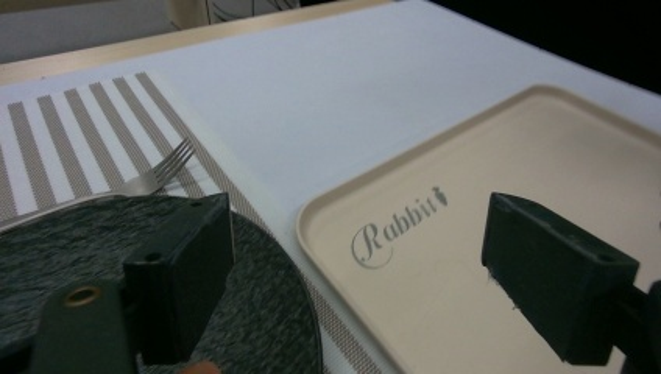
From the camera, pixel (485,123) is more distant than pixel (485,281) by 13.3 cm.
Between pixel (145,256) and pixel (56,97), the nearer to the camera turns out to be pixel (145,256).
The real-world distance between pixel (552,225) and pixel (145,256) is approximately 8.7 cm.
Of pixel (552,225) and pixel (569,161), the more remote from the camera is pixel (569,161).
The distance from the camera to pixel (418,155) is 31.4 cm.
